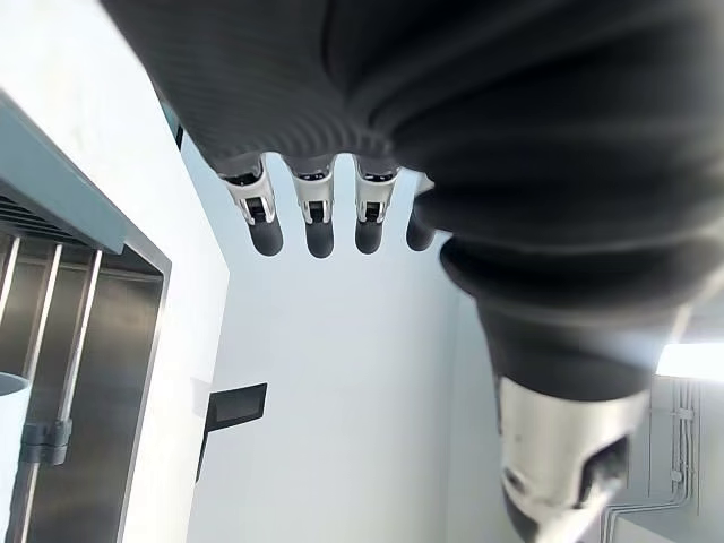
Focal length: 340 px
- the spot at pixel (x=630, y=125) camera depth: 52 millimeters
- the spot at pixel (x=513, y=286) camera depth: 64 millimeters
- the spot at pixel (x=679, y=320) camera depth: 66 millimeters
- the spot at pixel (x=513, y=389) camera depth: 76 millimeters
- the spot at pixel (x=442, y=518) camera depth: 1780 millimeters
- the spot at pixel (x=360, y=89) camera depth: 66 millimeters
